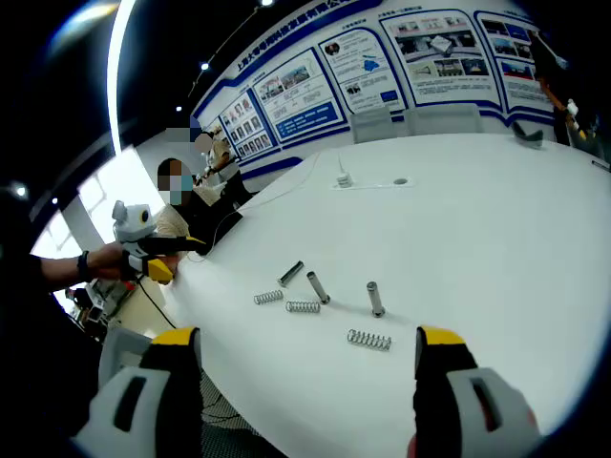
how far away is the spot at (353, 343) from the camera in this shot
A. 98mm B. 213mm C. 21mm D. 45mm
B. 213mm

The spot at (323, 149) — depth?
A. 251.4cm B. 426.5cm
A. 251.4cm

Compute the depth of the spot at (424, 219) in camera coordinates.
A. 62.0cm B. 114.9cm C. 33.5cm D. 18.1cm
C. 33.5cm

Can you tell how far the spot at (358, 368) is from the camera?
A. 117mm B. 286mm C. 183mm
C. 183mm

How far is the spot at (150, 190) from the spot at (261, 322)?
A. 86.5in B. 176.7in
B. 176.7in

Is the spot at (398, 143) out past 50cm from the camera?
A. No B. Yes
B. Yes

